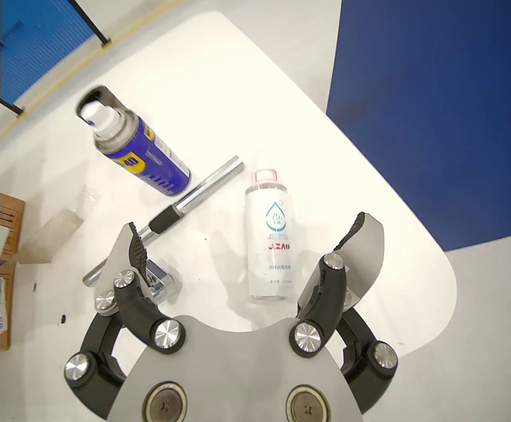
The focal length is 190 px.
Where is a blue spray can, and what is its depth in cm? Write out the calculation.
Location: (123, 136)
Opposite edges: (119, 165), (149, 127)
Size in pixels = √((149 - 119)² + (165 - 127)²) = 48 px
True size ≈ 4.1 cm
Distance = focal length · true size / size in pixels = 190 · 4.1 / 48 = 16.2 cm
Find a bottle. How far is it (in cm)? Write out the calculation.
Location: (266, 201)
Opposite edges: (266, 157), (271, 299)
Size in pixels = √((271 - 266)² + (299 - 157)²) = 142 px
True size ≈ 14.3 cm
Distance = focal length · true size / size in pixels = 190 · 14.3 / 142 = 19.1 cm
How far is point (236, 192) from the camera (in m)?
0.213
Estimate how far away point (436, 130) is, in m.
0.380
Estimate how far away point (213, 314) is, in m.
0.175
